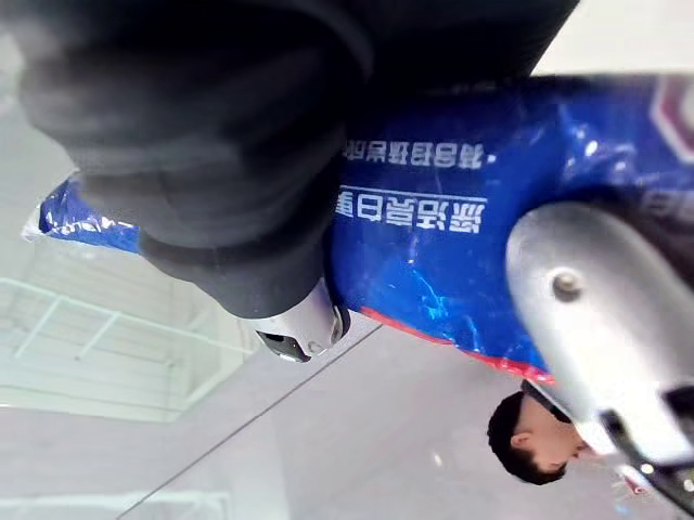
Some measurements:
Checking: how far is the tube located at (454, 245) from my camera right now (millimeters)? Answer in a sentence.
The camera sees the tube located at (454, 245) at a depth of 71 mm.
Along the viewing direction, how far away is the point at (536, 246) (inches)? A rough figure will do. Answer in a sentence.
The distance between the lens and the point at (536, 246) is 2 in.
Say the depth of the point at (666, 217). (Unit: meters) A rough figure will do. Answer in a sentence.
Relative to the camera, the point at (666, 217) sits at a depth of 0.05 m.
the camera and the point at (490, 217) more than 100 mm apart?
No.
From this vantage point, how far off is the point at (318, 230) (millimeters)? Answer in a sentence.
The point at (318, 230) is at a depth of 73 mm.
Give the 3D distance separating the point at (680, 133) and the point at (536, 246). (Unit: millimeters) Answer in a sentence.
The distance separating the point at (680, 133) and the point at (536, 246) is roughly 26 mm.
